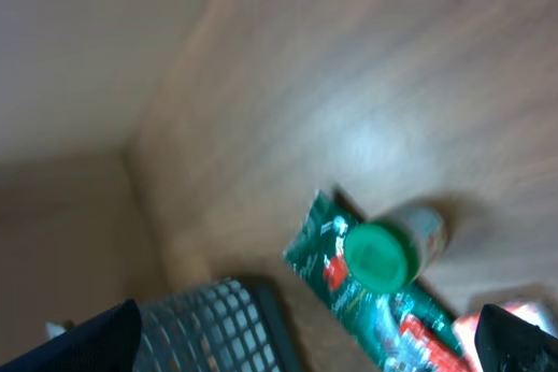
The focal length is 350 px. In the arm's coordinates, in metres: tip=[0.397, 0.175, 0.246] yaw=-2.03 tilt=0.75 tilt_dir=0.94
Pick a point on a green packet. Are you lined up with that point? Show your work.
Green packet: pixel (377, 316)
Spot straight below the gripper: (528, 164)
Gap right in the image ≈ -0.118 m
Gap up in the image ≈ -0.198 m
Image right, in the arm's axes = (cos(yaw), sin(yaw)) = (cos(-2.03), sin(-2.03)) = (-0.443, -0.896)
Image up, in the arm's axes = (-sin(yaw), cos(yaw)) = (0.896, -0.443)
Move = gap right * image right + gap up * image up = -0.118 * (-0.443, -0.896) + (-0.198) * (0.896, -0.443) = (-0.125, 0.193) m
Goal = tip + move = (0.397, 0.175) + (-0.125, 0.193) = (0.272, 0.368) m
Length of the move = sqrt((-0.125)^2 + 0.193^2) = 0.230 m
Lined up (within 0.02 m)? 0.230 >= 0.02, so no
